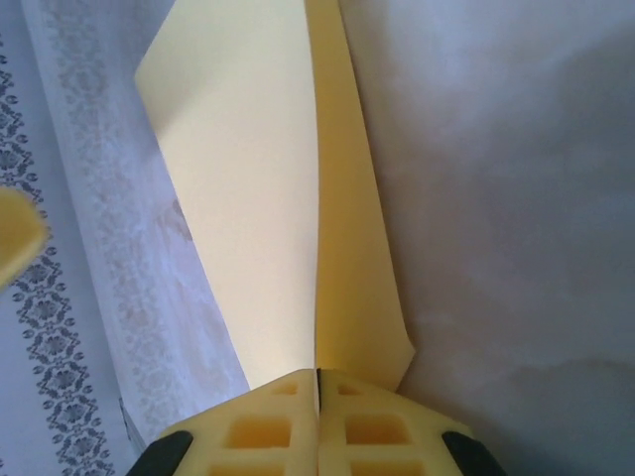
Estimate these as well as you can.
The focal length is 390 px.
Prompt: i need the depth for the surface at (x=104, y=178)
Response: 32.3 cm

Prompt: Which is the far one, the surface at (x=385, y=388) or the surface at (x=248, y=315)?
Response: The surface at (x=248, y=315)

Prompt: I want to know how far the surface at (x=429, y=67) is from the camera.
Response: 6.3 cm

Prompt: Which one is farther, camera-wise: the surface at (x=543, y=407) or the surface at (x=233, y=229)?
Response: The surface at (x=233, y=229)

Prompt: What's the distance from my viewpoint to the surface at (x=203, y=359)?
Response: 20.3 cm

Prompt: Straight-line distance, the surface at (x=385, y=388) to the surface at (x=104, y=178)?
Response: 31.9 cm

